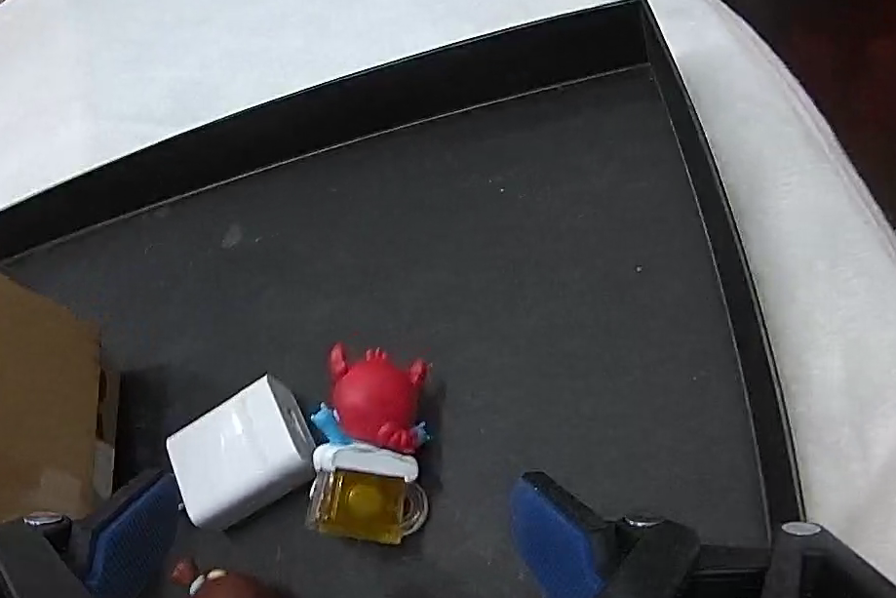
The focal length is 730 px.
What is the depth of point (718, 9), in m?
0.251
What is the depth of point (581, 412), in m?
0.208
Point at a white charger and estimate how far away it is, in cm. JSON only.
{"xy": [243, 455], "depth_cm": 23.1}
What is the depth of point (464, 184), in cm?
26.2
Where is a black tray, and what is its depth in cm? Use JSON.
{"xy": [508, 208], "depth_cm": 24.9}
